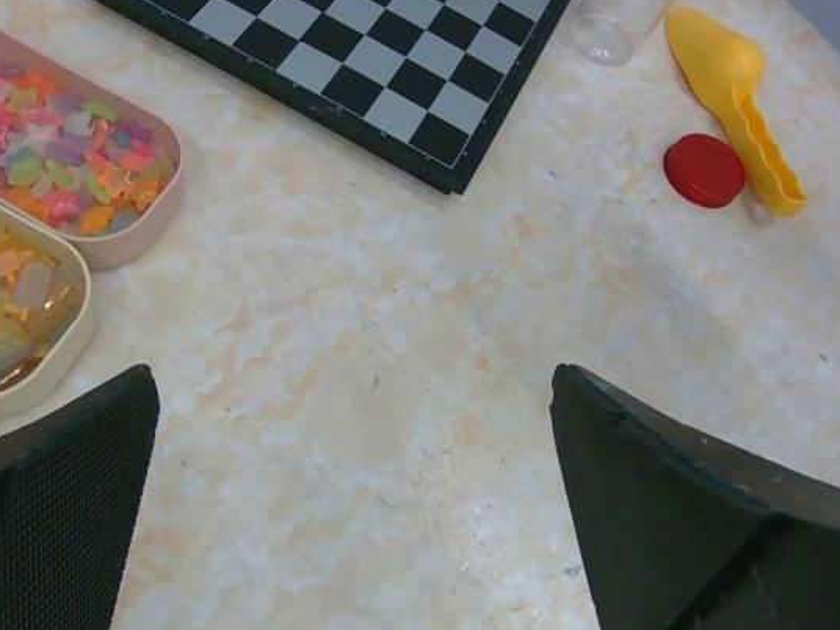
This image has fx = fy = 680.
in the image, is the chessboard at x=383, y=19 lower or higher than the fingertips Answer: The chessboard at x=383, y=19 is higher in the image.
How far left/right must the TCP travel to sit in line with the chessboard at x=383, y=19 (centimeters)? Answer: Should be 2.1 cm to the right.
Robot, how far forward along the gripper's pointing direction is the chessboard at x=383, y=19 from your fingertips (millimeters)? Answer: 416 mm or so.
